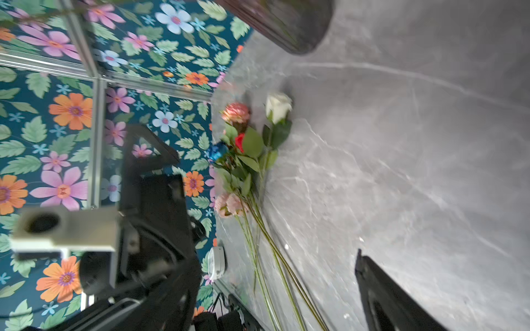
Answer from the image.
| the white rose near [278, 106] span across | 5.0 centimetres |
